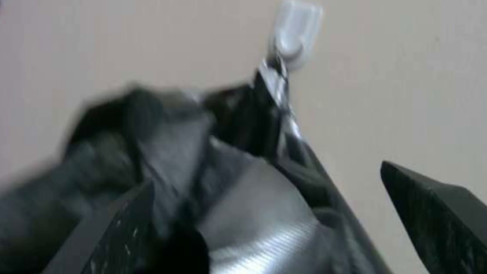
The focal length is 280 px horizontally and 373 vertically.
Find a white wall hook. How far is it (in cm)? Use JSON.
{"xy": [299, 18], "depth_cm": 26.8}
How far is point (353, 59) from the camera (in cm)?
24.5
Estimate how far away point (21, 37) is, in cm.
45.7
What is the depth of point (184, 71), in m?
0.313
